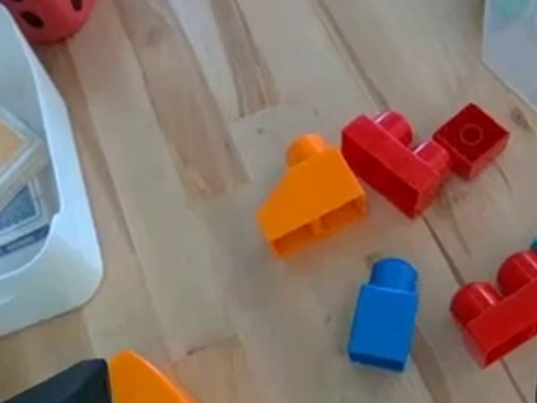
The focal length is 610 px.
i want the blue peg block at 386,306 where the red stud block at 403,170 is. how far left/right, up/down and forward/back in camera terms? Measure in meters.
0.014 m right, then 0.078 m up, then 0.023 m forward
Does the blue peg block at 386,306 come in wider than 0.05 m? Return a boolean.
False
At a 0.08 m opening, is the red stud block at 403,170 too wide for the gripper fingers? Return a boolean.
False
